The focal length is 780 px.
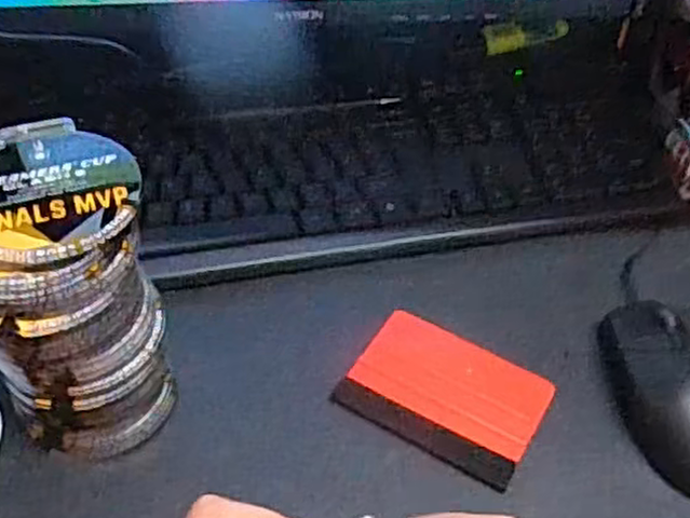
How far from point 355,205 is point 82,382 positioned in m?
0.210

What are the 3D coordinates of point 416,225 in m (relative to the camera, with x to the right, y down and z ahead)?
(0.044, -0.021, 0.484)

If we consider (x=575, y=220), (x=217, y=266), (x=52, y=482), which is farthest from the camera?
(x=575, y=220)

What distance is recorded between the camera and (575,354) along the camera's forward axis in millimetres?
437

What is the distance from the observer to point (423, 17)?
515 mm

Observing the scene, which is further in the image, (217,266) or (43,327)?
(217,266)

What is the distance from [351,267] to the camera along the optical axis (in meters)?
0.468

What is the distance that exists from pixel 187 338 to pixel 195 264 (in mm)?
47

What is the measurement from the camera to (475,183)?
1.653 ft

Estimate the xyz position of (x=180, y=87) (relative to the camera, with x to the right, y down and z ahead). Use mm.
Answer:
(-106, -111, 508)

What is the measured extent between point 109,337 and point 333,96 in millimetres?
258

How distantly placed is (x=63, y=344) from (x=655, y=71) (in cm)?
45.8

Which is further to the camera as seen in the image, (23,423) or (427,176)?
(427,176)

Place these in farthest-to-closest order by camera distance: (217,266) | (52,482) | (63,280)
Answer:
(217,266) → (52,482) → (63,280)

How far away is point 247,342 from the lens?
428mm

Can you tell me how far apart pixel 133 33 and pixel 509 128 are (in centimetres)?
25.5

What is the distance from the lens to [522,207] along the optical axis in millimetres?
501

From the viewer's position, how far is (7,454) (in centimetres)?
38.3

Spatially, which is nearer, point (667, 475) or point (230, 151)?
point (667, 475)

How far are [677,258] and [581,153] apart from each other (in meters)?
0.094

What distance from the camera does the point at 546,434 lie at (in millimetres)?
398

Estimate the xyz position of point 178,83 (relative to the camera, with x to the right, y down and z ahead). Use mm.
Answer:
(-108, -113, 508)

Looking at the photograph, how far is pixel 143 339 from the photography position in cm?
35.4
